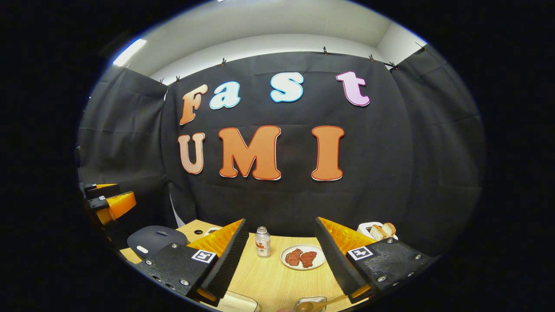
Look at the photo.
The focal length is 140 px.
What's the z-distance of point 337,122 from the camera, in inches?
I'd estimate 25.1 in.
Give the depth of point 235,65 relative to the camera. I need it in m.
I'd estimate 0.697 m.
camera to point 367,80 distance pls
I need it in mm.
Point 367,80 sits about 589 mm away.
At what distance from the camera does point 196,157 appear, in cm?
Around 78.1 cm.
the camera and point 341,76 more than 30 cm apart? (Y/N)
Y
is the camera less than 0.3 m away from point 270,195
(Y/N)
N
